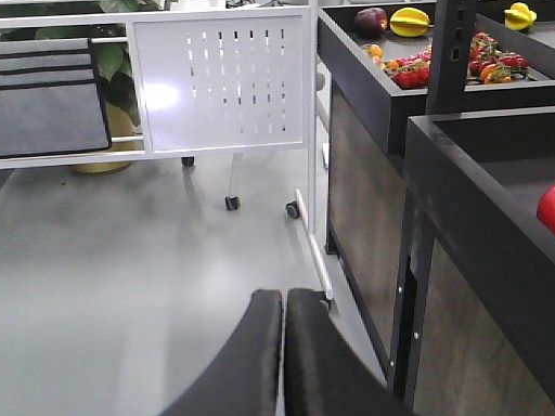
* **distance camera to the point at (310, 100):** 1.44m.
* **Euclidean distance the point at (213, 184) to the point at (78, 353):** 0.95m.
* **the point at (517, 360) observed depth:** 0.60m.
